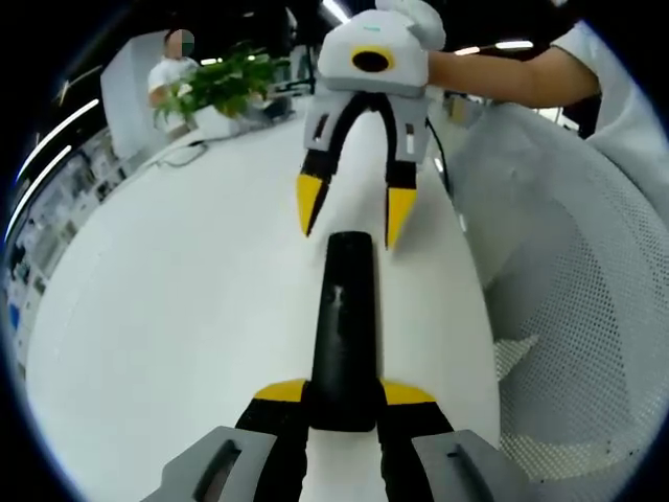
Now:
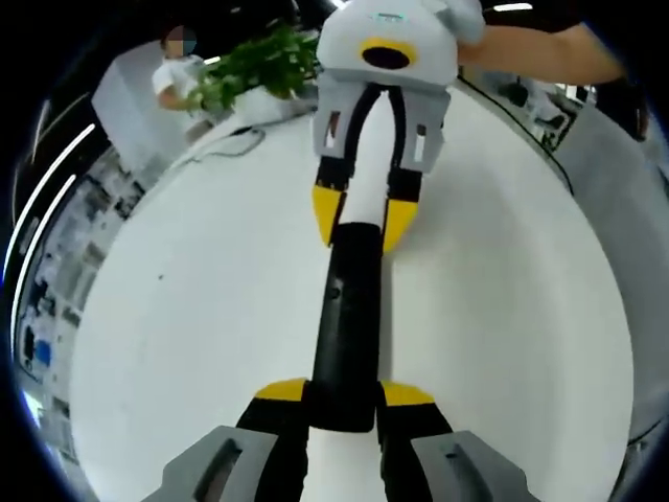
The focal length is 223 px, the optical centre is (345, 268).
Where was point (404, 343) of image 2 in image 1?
[178, 310]
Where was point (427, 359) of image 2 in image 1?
[183, 325]
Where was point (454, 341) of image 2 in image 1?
[204, 317]
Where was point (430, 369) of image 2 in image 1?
[182, 333]
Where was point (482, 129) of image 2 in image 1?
[380, 145]
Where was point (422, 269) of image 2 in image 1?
[214, 261]
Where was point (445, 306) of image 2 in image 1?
[211, 290]
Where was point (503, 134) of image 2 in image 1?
hidden
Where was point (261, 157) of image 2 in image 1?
[191, 170]
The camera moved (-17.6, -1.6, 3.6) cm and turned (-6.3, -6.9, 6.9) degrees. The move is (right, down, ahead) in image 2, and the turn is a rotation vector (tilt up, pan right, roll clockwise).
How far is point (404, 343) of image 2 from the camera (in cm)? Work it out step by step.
Same point in image 1: (178, 310)
Lens distortion: too large to triangulate
Estimated depth ≈ 15.1 cm
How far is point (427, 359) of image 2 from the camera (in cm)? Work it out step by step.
Same point in image 1: (183, 325)
Lens distortion: too large to triangulate
Estimated depth ≈ 14.1 cm
